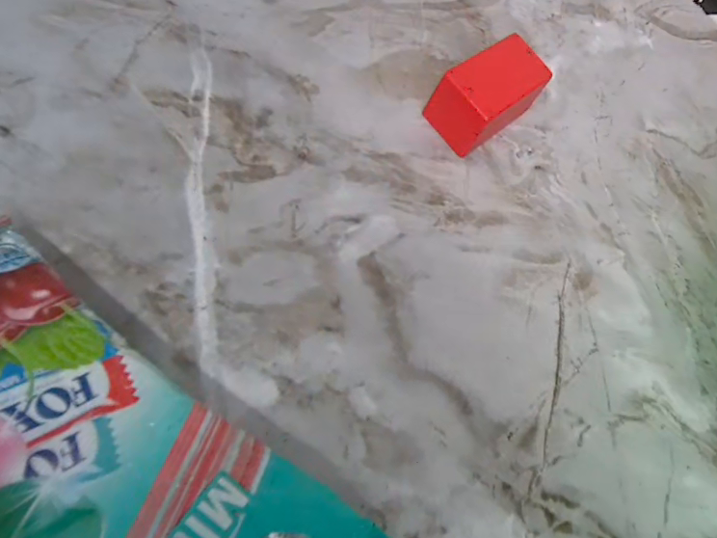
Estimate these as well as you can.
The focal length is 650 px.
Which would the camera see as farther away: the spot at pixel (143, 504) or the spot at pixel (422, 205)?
spot at pixel (422, 205)
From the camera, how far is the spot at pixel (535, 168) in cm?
31
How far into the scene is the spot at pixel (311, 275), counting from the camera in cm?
25
